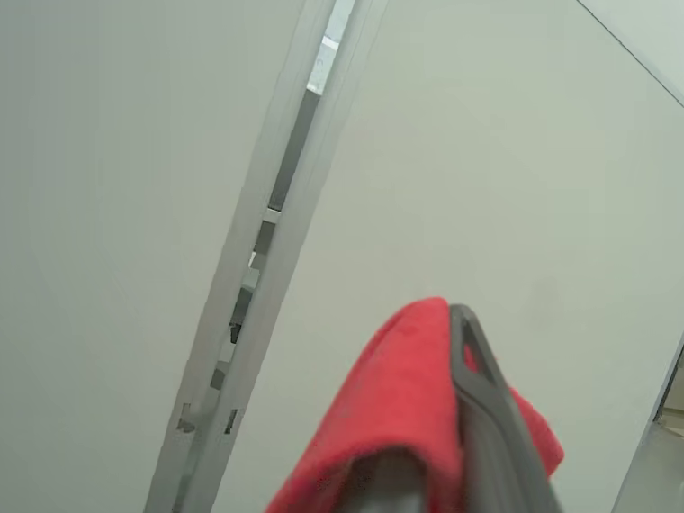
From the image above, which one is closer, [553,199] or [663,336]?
[553,199]

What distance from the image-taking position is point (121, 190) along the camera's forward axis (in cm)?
51.8

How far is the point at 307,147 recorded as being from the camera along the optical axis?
0.568m

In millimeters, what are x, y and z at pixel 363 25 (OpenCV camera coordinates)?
(27, -281, 555)

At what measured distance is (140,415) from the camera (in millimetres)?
564

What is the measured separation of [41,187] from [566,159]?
0.716 metres

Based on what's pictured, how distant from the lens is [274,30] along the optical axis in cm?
53.0

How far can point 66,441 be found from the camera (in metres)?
0.542

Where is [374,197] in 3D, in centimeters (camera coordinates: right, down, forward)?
(4.6, -8.0, 61.0)

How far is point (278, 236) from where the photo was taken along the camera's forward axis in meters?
0.582

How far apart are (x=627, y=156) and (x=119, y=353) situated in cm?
87.2

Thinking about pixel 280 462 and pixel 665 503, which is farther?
pixel 665 503

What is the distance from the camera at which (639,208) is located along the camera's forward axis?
2.622ft

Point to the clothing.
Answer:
(387, 407)

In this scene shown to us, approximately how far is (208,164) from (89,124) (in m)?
0.114

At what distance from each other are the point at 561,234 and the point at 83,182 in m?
0.690

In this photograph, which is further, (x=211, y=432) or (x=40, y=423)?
(x=211, y=432)

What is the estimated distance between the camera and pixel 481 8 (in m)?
0.608
